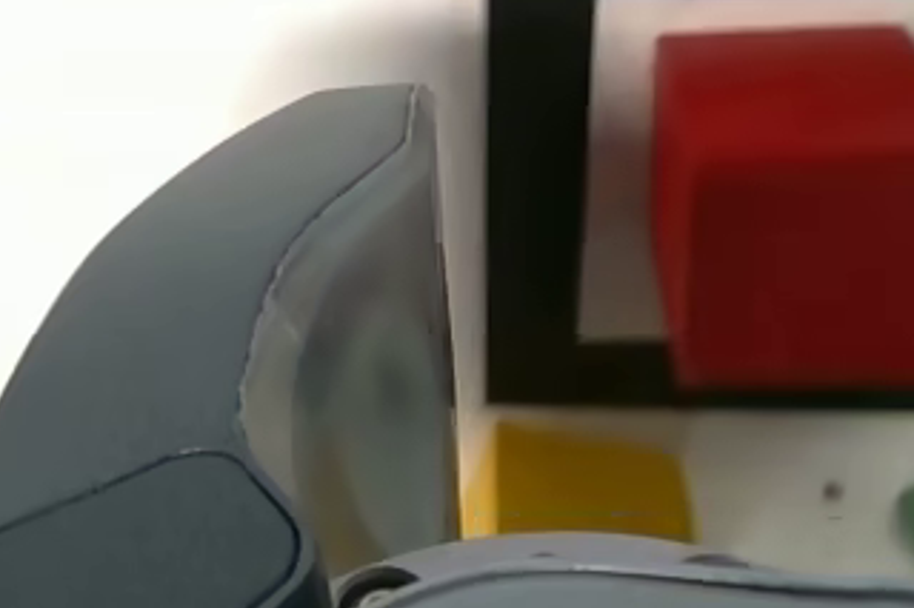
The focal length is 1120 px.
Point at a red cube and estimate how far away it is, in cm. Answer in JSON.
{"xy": [818, 161], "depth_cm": 14.6}
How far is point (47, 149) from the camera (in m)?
0.200
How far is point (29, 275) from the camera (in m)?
0.215
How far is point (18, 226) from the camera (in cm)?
20.9
